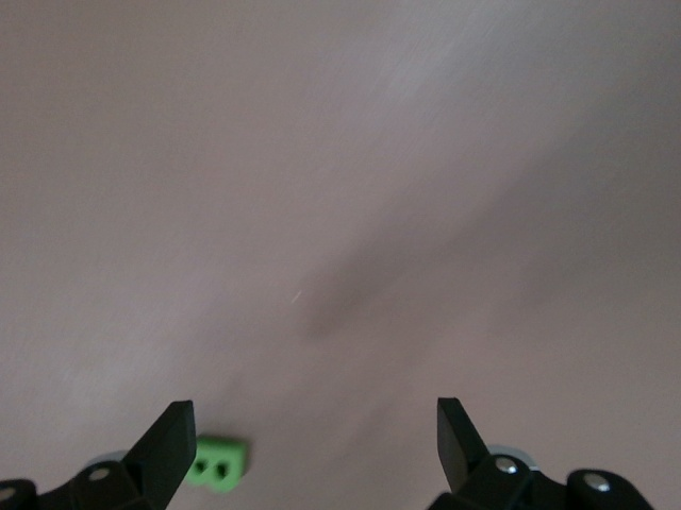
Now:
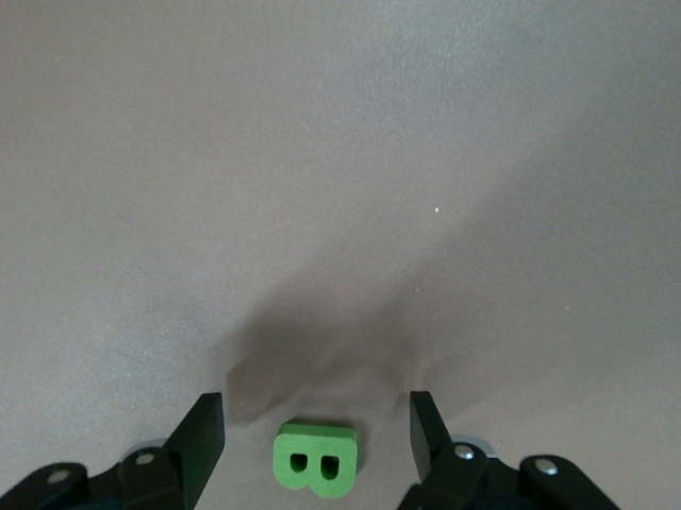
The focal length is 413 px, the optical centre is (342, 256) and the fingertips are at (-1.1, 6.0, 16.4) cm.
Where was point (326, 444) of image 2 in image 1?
[220, 454]
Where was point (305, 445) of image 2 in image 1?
[204, 455]
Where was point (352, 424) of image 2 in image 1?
[240, 439]
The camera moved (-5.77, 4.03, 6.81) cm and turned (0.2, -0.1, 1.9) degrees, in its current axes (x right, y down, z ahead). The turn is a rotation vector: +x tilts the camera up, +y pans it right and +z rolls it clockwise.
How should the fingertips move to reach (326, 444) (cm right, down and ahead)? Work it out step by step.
Same point in image 1: (220, 454)
Lens distortion: small
Corrected for the turn = (220, 454) rotated by (-0.2, 0.1, -1.9) degrees = (227, 460)
Shift in x = 227 - 326 = -99 px
Pixels from centre = 227 - 342 = -115 px
Depth = (focal length * move right - pixels from centre * move ahead) / shift = (413 * (-5.77) - (-115) * 6.81) / (-99) = (-2383.01 - (-783.15)) / (-99) = -1599.86 / (-99) = 16.2 cm
Right of the camera = (x - centre x) * depth / focal length = (326 - 342) * 16.2 / 413 = -0.6 cm
Down from the camera = (y - centre y) * depth / focal length = (444 - 256) * 16.2 / 413 = 7.4 cm
Offset = (right, down, depth) - fingertips = (-0.6, 7.4, 16.2) - (-1.1, 6.0, 16.4) = (0.5, 1.4, -0.2) cm
Between the fingers? maybe
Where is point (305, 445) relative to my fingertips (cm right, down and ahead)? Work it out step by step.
Same point in image 1: (204, 455)
Lens distortion: small
Corrected for the turn = (204, 455) rotated by (-0.2, 0.1, -1.9) degrees = (211, 461)
Shift in x = 211 - 305 = -94 px
Pixels from centre = 211 - 342 = -131 px
Depth = (focal length * move right - pixels from centre * move ahead) / shift = (413 * (-5.77) - (-131) * 6.81) / (-94) = (-2383.01 - (-892.11)) / (-94) = -1490.9 / (-94) = 15.9 cm
Right of the camera = (x - centre x) * depth / focal length = (305 - 342) * 15.9 / 413 = -1.4 cm
Down from the camera = (y - centre y) * depth / focal length = (445 - 256) * 15.9 / 413 = 7.3 cm
Offset = (right, down, depth) - fingertips = (-1.4, 7.3, 15.9) - (-1.1, 6.0, 16.4) = (-0.3, 1.3, -0.5) cm
Between the fingers? maybe
